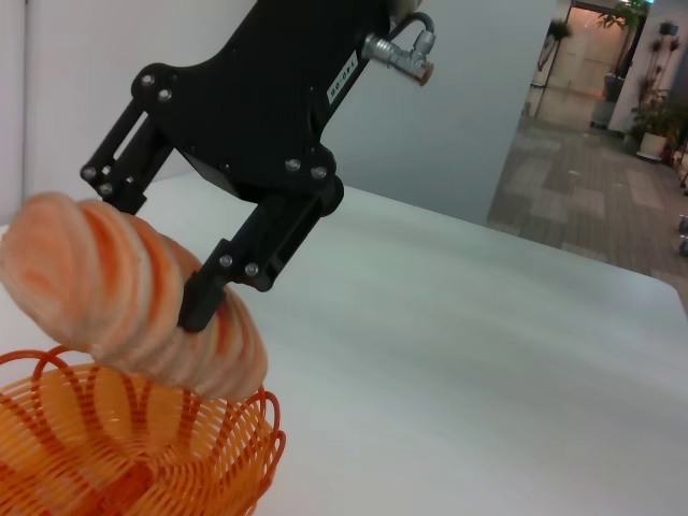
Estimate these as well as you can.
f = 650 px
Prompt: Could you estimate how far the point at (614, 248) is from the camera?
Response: 313.6 centimeters.

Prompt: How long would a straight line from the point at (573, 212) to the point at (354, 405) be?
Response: 348.9 centimeters.

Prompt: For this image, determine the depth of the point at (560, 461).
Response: 39.0 centimeters.

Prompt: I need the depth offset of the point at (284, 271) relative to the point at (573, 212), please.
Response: -305.6 centimeters.

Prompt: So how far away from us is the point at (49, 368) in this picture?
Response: 31.7 centimeters.

